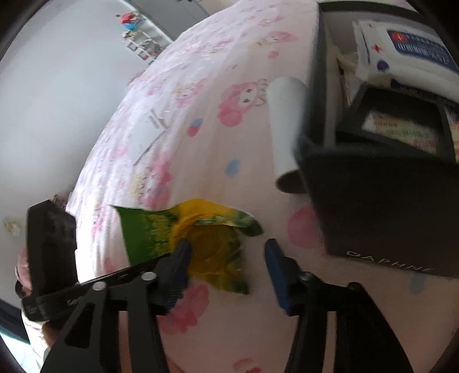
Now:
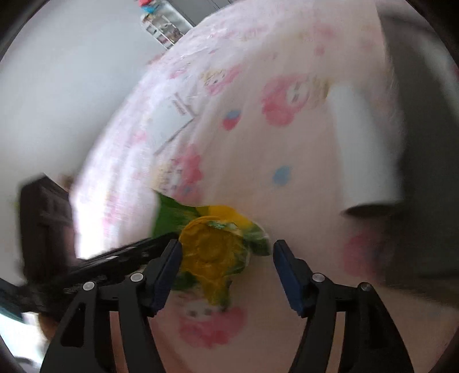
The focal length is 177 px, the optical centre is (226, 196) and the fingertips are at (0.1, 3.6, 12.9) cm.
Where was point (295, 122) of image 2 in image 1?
[244, 121]
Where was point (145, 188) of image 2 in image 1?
[126, 195]
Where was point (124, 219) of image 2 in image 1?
[109, 224]
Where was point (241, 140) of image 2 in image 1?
[201, 143]
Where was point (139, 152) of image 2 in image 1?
[122, 165]
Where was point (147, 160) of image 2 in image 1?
[128, 171]
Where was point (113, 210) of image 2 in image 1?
[100, 218]
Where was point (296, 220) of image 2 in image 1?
[243, 204]
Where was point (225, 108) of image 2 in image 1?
[191, 117]
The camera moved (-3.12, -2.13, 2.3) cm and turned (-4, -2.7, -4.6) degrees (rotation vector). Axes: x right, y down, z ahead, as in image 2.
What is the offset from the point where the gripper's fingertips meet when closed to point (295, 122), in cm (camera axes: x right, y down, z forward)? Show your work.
In image 1: (244, 121)
Lens distortion: too large to triangulate
Estimated depth ≈ 15.1 cm
Right of the camera ≈ 6.6 cm
Down from the camera ≈ -7.1 cm
From the fingertips = (right, down, depth) - fingertips = (6.6, -7.1, 15.1) - (0.1, 3.6, 12.9) = (6.5, -10.7, 2.2) cm
Between the fingers? no
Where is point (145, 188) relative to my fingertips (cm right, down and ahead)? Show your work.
In image 1: (126, 195)
Lens distortion: significant, but it mostly cancels in the depth
Corrected for the turn = (126, 195) rotated by (4, 2.7, 4.6) degrees = (137, 175)
Parallax in y = 175 - 188 = -13 px
Pixels from centre = 175 - 196 = -21 px
Depth = (focal length · move down - pixels from centre · move ahead) / parallax = (177 · (-2.13) - (-21) · 2.3) / (-13) = (-377.01 - (-48.3)) / (-13) = -328.71 / (-13) = 25.3 cm
Right of the camera ≈ -12.5 cm
Down from the camera ≈ -1.2 cm
From the fingertips = (right, down, depth) - fingertips = (-12.5, -1.2, 25.3) - (0.1, 3.6, 12.9) = (-12.6, -4.8, 12.4) cm
Between the fingers? no
